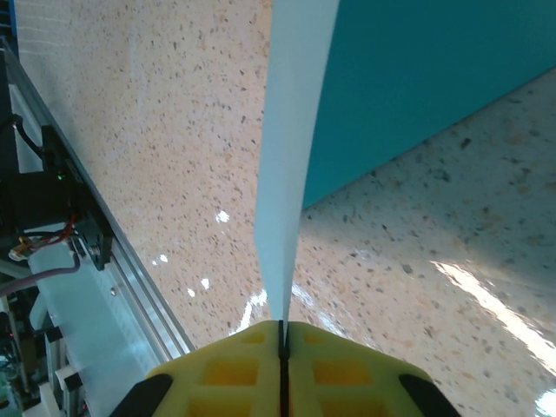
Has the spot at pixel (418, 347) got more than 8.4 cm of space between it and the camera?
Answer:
yes
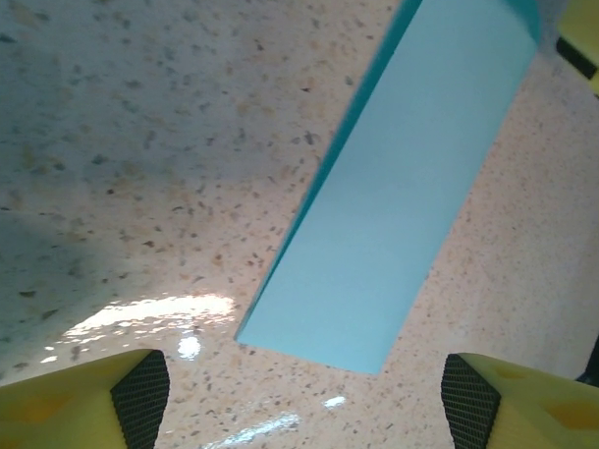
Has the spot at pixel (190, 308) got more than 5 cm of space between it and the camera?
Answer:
yes
